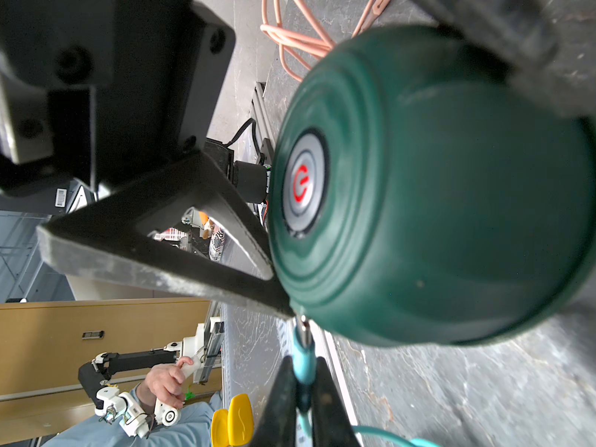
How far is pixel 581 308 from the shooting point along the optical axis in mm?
94

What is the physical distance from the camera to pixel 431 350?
0.15 metres

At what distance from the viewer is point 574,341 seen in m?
0.10

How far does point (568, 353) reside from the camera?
97 mm

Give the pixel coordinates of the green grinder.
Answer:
(447, 193)

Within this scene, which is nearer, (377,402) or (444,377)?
(444,377)

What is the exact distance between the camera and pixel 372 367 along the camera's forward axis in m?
0.20

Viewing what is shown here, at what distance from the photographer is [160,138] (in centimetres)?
10.4

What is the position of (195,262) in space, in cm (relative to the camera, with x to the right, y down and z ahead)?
(-3.5, 1.2, 8.6)

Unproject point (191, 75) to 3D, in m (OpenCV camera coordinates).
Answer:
(-0.037, -0.049, 0.090)

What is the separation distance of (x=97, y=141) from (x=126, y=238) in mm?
30

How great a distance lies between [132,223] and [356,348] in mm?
197

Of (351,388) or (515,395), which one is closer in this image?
(515,395)

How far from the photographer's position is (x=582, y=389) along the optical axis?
9.3 centimetres

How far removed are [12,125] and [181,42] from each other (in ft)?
0.17

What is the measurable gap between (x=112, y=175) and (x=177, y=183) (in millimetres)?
21

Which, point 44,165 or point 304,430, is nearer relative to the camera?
point 304,430

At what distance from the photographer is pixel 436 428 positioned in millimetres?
145
